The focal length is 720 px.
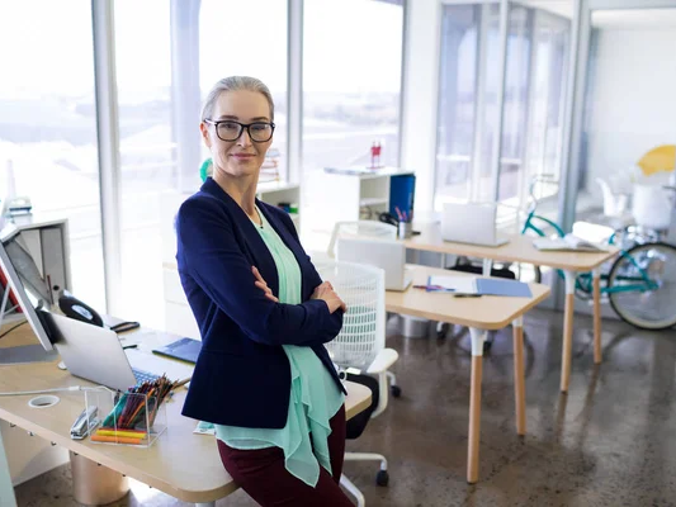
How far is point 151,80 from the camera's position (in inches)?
171

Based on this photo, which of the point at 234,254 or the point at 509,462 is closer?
the point at 234,254

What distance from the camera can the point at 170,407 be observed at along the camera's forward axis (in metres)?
2.16

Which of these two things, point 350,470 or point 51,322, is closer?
point 51,322

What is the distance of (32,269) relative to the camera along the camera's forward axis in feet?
8.08

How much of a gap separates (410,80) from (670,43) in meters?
2.20

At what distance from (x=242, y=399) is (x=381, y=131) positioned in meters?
5.08

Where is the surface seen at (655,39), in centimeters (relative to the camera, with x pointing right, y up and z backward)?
(242, 163, -550)

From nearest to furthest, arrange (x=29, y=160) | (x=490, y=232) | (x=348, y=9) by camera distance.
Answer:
(x=29, y=160)
(x=490, y=232)
(x=348, y=9)

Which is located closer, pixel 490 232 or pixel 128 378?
pixel 128 378

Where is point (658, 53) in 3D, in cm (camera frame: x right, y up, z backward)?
(245, 152, -550)

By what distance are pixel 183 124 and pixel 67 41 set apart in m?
0.89

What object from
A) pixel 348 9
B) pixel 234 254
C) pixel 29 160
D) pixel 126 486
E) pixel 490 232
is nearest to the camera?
pixel 234 254

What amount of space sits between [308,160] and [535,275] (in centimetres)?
207

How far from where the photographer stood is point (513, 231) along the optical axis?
6.19 meters

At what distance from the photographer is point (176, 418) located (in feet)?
6.82

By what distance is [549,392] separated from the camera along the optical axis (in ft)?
14.3

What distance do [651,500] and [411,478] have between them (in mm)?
1053

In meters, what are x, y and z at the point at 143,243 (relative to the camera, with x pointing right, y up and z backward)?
(-1.21, 0.06, -4.51)

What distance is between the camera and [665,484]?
10.9 ft

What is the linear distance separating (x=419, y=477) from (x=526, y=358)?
1881 mm

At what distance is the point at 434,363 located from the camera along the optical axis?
4787 mm

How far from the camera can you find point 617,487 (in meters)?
3.27
